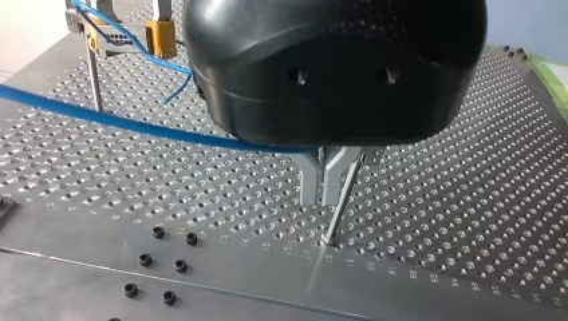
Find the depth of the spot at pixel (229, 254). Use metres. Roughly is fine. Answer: Close to 0.37 metres.
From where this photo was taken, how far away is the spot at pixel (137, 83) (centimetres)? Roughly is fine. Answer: Maybe 55 centimetres.
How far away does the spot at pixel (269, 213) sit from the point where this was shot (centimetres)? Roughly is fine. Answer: Close to 41 centimetres.
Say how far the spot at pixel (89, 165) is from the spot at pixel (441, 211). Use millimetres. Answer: Just about 381 millimetres.
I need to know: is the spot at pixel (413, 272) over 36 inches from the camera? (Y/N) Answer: N
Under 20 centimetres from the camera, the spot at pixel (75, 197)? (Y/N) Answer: N
